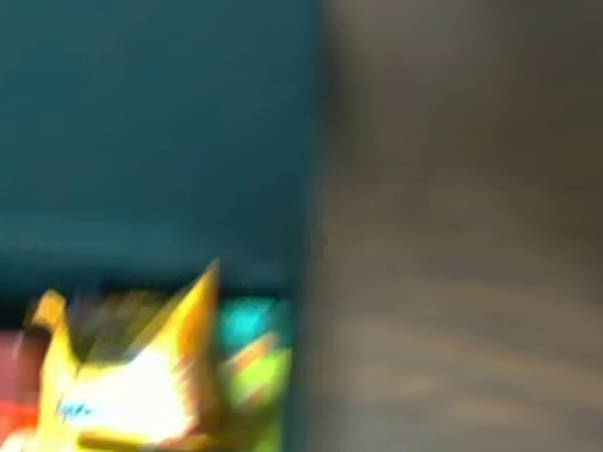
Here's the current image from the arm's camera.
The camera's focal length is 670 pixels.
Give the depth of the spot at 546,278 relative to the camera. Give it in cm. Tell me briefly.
I'd say 27.1 cm.
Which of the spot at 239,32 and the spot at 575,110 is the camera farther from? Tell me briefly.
The more distant is the spot at 575,110.
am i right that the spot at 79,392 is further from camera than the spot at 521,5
No.
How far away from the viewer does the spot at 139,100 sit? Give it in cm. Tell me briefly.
21.8 cm.
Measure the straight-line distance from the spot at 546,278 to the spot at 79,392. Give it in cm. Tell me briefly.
Straight line: 17.6 cm.
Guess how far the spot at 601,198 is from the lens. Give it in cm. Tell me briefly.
Depth: 27.8 cm.
